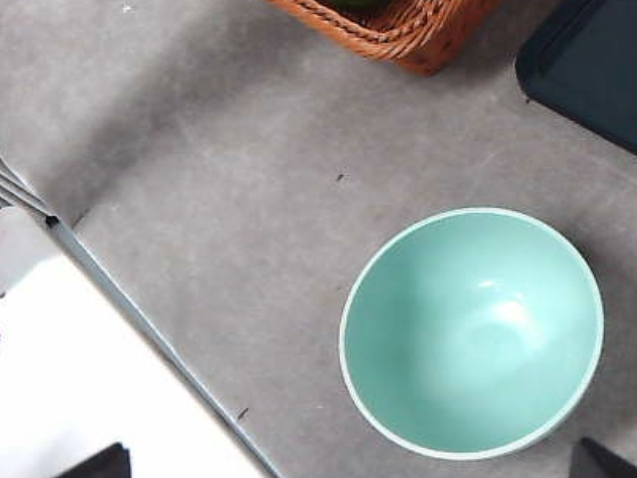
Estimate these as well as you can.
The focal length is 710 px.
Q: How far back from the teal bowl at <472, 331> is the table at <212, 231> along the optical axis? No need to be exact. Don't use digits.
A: twelve centimetres
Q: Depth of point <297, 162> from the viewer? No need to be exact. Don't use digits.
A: forty-seven centimetres
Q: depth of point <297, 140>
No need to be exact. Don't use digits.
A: forty-eight centimetres
